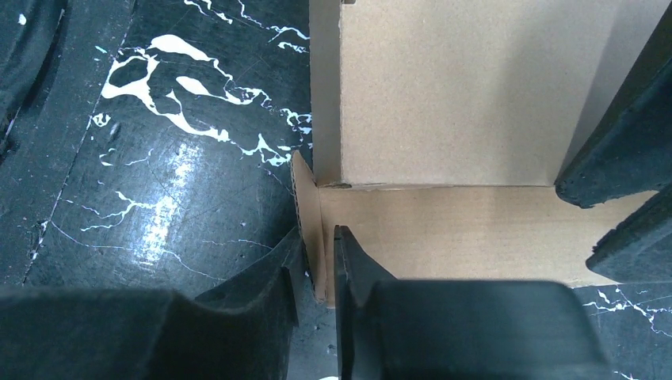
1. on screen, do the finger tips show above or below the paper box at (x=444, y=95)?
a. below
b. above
a. below
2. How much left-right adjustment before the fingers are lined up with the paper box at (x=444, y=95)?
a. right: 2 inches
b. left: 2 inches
a. right: 2 inches
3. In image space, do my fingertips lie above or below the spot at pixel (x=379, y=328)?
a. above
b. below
a. above
